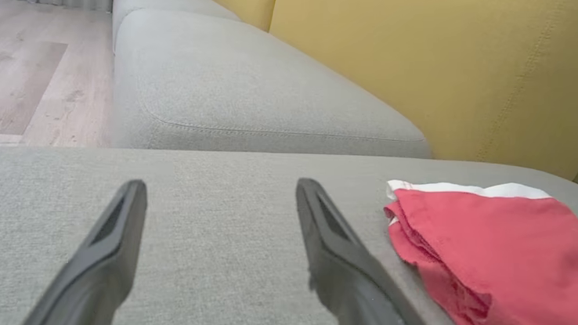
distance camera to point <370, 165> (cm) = 46
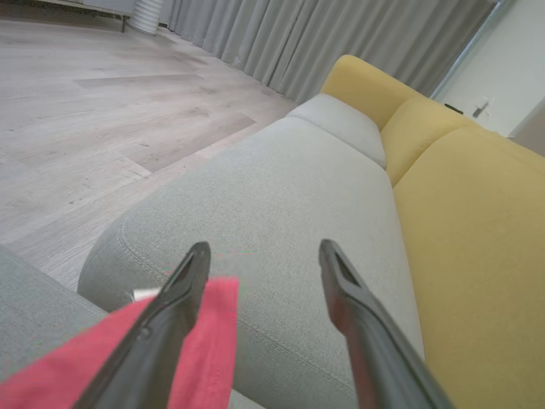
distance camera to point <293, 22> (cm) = 296
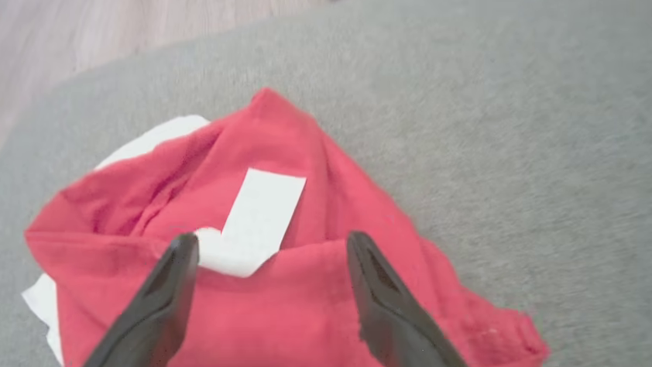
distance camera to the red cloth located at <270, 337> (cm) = 12
